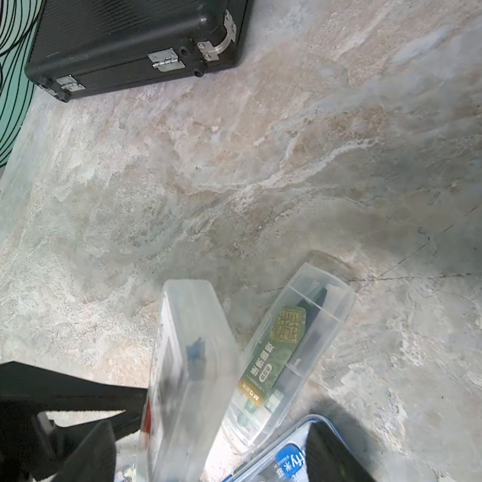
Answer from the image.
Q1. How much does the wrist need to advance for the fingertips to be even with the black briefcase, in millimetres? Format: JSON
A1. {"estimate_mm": 317}

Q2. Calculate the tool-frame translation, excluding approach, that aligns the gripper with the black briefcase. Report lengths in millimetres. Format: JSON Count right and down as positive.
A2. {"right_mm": -93, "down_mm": -136}

